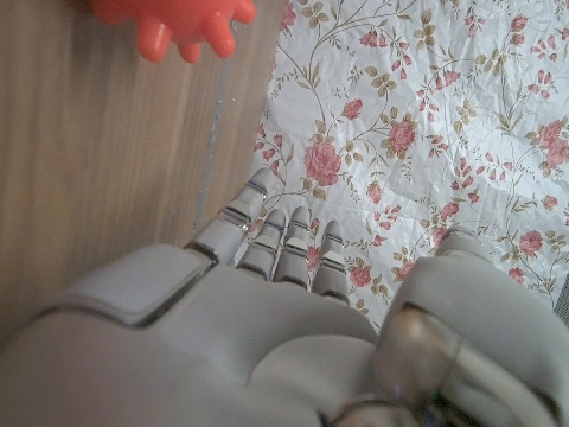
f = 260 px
Question: At what distance from the camera does point x=377, y=155 appear?
Answer: 55.2 centimeters

Question: Which of the two, point x=400, y=29 or point x=80, y=187, is further from the camera?
Answer: point x=400, y=29

Question: Determine the distance from point x=266, y=147 to point x=383, y=244.
Answer: 32.0 centimeters

Question: Now determine: point x=29, y=191 or point x=383, y=244, which is farther from the camera?
Answer: point x=383, y=244

Question: the depth at point x=496, y=23?
Answer: 50.7 centimeters

Question: Estimate depth: point x=266, y=147.
Answer: 54.5 centimeters

